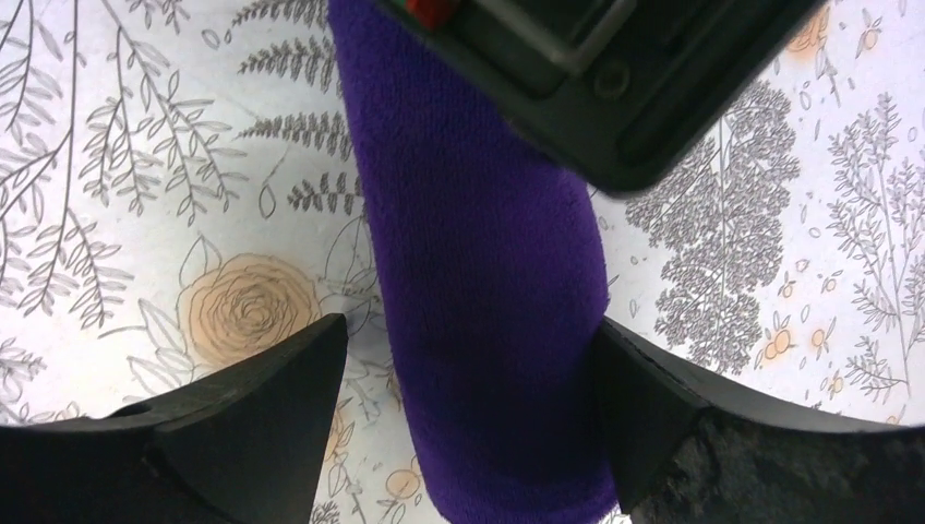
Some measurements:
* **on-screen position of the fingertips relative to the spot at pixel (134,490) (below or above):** above
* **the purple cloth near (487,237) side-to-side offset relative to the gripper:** 0.6 centimetres to the right
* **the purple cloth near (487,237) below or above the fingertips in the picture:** above
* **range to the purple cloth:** 11.3 centimetres
